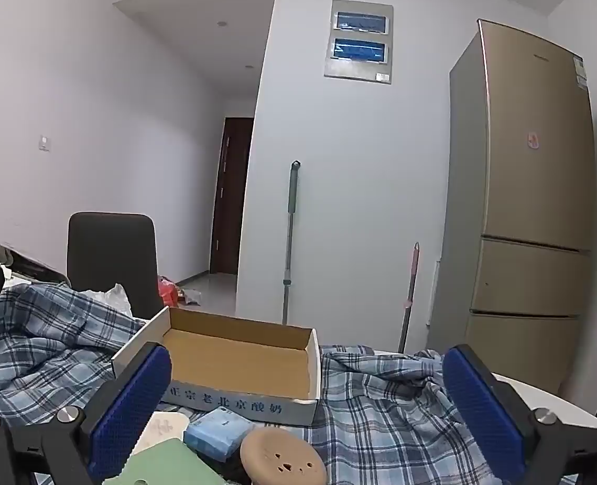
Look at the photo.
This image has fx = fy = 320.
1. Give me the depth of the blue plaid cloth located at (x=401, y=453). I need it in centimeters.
26.5 centimeters
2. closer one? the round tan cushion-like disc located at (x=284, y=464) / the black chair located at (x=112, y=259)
the round tan cushion-like disc
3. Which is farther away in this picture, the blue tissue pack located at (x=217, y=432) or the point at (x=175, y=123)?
the point at (x=175, y=123)
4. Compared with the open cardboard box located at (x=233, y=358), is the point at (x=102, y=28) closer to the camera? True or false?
false
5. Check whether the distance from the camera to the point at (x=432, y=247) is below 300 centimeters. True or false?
true
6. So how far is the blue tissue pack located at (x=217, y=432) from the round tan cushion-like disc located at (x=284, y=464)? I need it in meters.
0.062 meters
